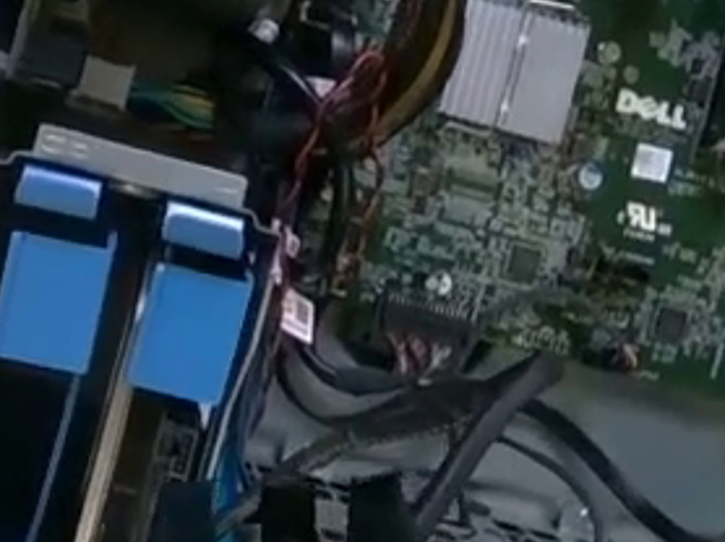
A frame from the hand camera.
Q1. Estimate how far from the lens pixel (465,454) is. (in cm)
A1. I'd estimate 36.3cm.

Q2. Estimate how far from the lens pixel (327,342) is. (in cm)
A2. I'd estimate 36.5cm.

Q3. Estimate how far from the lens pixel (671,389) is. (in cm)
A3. I'd estimate 40.7cm.

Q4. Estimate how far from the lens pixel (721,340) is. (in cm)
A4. I'd estimate 39.8cm.

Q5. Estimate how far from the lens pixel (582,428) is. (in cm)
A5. I'd estimate 40.0cm.

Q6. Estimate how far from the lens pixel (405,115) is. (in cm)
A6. I'd estimate 29.6cm.

